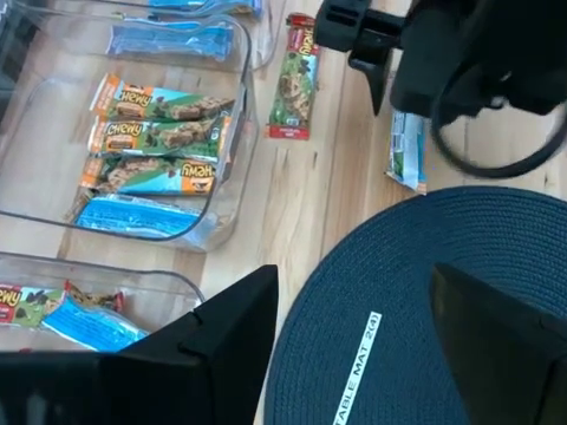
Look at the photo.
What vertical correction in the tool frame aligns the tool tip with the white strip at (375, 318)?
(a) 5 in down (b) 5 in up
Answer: a
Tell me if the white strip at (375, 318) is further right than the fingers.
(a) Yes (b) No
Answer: a
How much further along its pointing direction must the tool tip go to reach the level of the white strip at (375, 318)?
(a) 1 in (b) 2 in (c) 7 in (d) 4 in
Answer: c
